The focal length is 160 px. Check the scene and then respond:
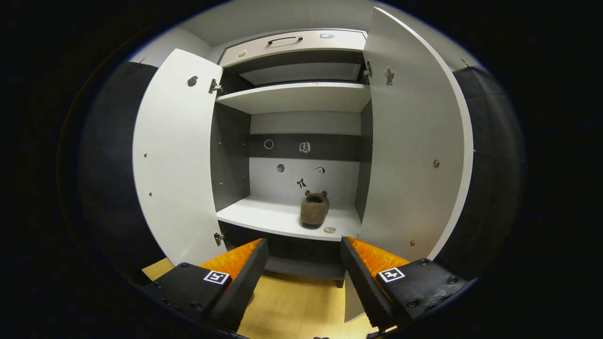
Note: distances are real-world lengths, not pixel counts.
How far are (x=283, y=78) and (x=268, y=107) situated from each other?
0.621 feet

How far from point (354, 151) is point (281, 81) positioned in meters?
0.501

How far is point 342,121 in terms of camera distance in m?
0.590

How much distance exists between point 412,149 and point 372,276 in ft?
0.530

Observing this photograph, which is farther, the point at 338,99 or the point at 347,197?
the point at 347,197

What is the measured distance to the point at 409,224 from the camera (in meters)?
0.138

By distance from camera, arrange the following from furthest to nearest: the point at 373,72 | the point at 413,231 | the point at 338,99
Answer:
the point at 338,99
the point at 373,72
the point at 413,231

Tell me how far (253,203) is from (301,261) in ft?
1.091

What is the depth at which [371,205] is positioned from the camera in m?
0.298

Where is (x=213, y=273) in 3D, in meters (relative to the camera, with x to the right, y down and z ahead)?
(-0.058, 0.073, 0.063)

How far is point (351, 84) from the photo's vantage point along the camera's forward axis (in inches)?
12.61

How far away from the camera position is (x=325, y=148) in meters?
0.622

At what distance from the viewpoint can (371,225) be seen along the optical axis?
276 mm

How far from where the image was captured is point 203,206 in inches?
14.96

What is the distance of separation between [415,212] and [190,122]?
51.5 centimetres

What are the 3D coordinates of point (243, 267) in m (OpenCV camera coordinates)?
(-0.044, 0.079, 0.084)

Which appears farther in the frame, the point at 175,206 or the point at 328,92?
the point at 328,92

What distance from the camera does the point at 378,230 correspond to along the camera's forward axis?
0.235 m

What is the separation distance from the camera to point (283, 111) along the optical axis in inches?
24.06

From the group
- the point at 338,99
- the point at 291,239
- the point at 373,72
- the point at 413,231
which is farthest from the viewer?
the point at 291,239

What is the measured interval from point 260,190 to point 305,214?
35.3 centimetres

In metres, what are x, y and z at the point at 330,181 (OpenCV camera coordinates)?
(0.118, 0.037, 0.638)

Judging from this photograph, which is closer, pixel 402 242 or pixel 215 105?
pixel 402 242
